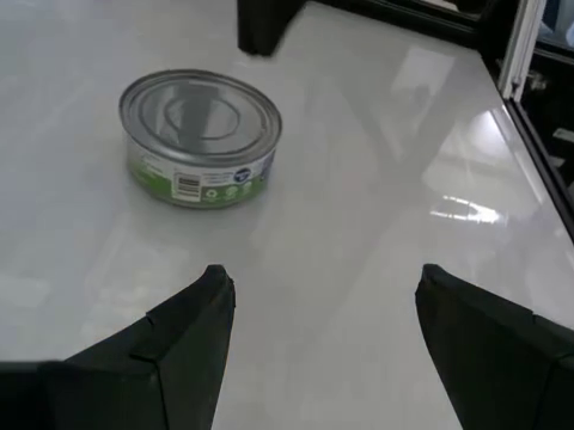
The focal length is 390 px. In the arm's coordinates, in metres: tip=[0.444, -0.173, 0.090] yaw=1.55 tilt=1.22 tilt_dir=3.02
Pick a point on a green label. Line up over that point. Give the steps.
Green label: at (159, 183)
Spot straight below the gripper: (267, 391)
Error right in the image ≈ -0.065 m
Error up in the image ≈ 0.087 m
Image right, in the arm's axes = (cos(yaw), sin(yaw)) = (cos(1.55), sin(1.55)) = (0.021, 1.000)
Image up, in the arm's axes = (-sin(yaw), cos(yaw)) = (-1.000, 0.021)
Move = error right × image right + error up × image up = -0.065 × (0.021, 1.000) + 0.087 × (-1.000, 0.021) = (-0.088, -0.063) m
Goal = tip + move = (0.444, -0.173) + (-0.088, -0.063) = (0.356, -0.236) m
Distance to move = √((-0.088)² + (-0.063)²) = 0.108 m
Lined up to begin with (within 0.02 m)? 0.108 ≥ 0.02, so no
